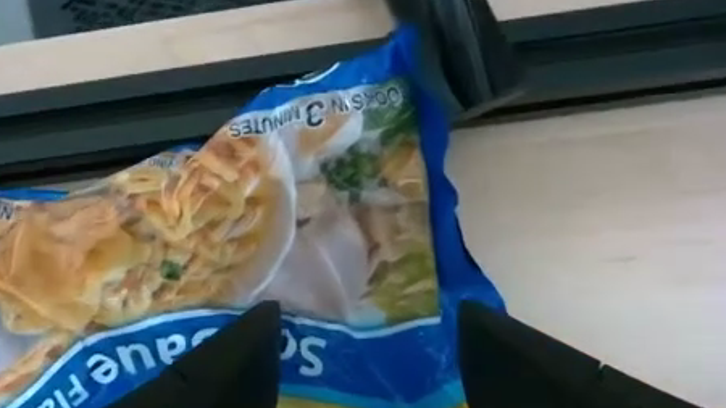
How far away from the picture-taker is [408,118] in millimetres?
105

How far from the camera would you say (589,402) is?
6.5cm

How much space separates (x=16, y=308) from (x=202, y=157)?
0.168 ft

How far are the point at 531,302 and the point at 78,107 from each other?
0.411ft

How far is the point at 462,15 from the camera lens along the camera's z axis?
4.19 inches

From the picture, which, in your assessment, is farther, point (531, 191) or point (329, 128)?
point (531, 191)

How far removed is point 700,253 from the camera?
13.6 cm

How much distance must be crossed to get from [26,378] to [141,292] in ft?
0.098

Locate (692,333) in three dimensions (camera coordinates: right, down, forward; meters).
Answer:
(0.080, 0.032, 0.132)

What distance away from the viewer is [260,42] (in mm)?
135

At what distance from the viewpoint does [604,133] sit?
0.144 metres

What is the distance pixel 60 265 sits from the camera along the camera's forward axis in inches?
4.11

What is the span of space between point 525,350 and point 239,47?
101 millimetres

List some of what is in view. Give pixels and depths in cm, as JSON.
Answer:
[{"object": "blue-and-yellow packet", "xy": [210, 286], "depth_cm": 10.1}, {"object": "black frame rail", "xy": [557, 44], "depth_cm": 14.0}]

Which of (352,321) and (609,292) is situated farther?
(609,292)

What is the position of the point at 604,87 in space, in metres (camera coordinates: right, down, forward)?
(0.060, -0.029, 0.138)

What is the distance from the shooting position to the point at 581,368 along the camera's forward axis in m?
0.075
